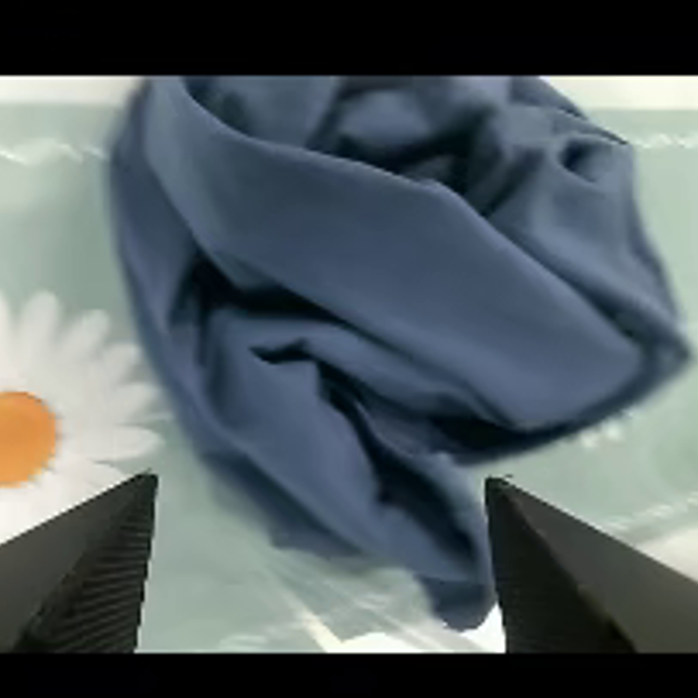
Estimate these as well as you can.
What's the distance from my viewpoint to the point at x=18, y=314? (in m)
0.322
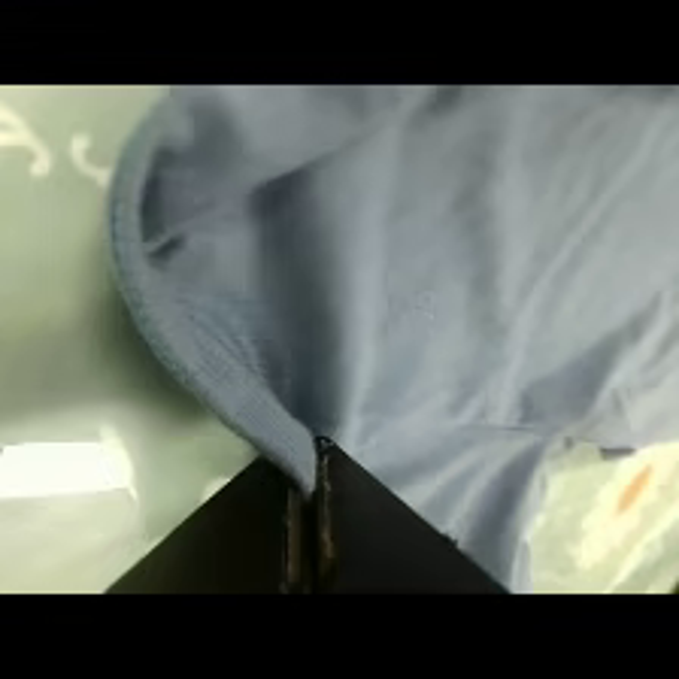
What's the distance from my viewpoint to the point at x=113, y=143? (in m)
0.130
